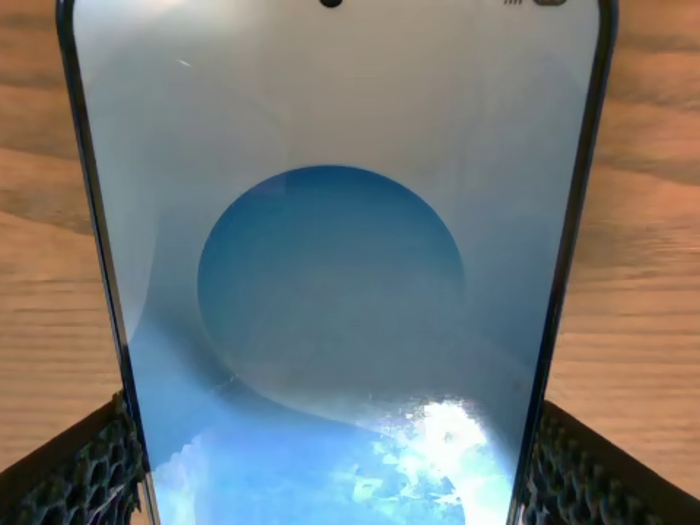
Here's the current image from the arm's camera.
Prompt: Tell me how far into the scene the phone at (331, 248) sits, measured from the camera. Measure in centimeters. Digits only.
Response: 8

Prompt: Could you estimate how far the surface at (524, 69) is from the camera, in centimeters? Digits only.
Response: 7

Prompt: Relative to the camera, is the surface at (690, 465) nearer than the surface at (288, 145)? (yes/no)
Response: No.

